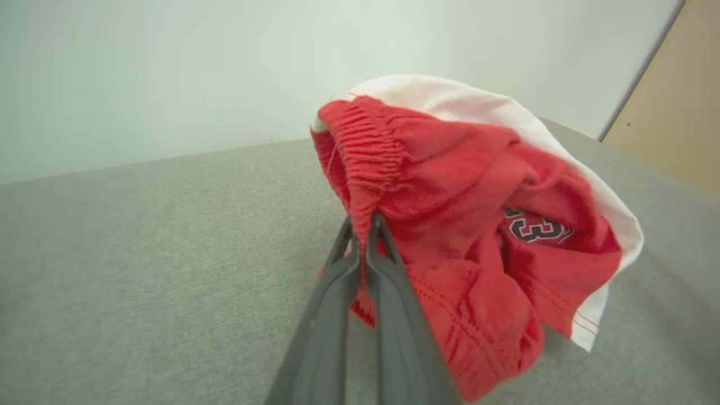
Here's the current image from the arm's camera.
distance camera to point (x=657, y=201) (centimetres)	33.0
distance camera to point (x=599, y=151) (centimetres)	46.7
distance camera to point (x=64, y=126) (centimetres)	34.9
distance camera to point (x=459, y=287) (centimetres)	11.6
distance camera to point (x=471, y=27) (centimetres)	55.9
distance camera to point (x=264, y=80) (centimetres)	43.9
